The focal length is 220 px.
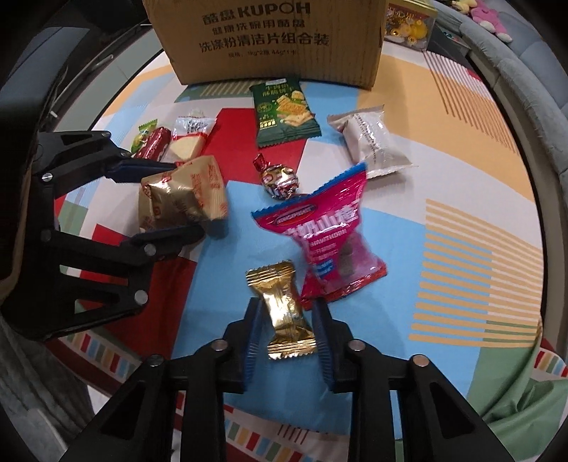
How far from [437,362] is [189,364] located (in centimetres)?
15.0

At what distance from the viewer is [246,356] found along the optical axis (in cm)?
7.1

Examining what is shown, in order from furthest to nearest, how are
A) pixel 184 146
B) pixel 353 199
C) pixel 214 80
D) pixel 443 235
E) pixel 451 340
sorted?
1. pixel 214 80
2. pixel 184 146
3. pixel 443 235
4. pixel 451 340
5. pixel 353 199

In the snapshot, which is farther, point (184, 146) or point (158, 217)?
point (184, 146)

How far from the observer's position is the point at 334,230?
0.09 m

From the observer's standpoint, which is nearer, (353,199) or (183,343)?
(353,199)

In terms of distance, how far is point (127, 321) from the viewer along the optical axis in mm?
138

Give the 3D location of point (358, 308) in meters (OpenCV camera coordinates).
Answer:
(0.043, 0.039, 0.126)

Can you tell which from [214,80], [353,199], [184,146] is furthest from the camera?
[214,80]

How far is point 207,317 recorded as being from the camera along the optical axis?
134mm

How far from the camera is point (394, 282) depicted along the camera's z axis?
127 mm

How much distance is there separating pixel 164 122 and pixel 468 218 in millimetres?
320

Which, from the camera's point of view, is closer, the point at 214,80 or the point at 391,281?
the point at 391,281

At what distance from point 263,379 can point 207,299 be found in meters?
0.06

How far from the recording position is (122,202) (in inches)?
6.74

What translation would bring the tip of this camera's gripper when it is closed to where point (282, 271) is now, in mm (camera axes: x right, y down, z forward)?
(-4, -20, 2)

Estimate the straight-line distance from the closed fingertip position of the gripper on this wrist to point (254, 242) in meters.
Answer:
0.05

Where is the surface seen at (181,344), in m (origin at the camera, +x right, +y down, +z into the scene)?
(-0.075, 0.070, 0.130)

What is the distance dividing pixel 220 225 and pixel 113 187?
15.7 centimetres

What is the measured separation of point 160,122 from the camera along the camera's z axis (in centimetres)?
19.8

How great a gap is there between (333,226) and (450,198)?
125 millimetres

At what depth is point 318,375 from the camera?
117 millimetres

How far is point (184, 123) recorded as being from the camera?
0.555 feet

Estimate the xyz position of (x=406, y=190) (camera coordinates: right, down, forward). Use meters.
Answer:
(0.089, -0.041, 0.143)

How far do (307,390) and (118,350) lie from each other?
0.541 feet

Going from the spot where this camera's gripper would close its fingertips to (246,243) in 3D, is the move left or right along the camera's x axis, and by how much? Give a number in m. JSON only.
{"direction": "left", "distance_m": 0.028}

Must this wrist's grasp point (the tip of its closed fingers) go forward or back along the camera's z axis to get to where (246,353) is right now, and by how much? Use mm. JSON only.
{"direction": "back", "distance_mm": 57}
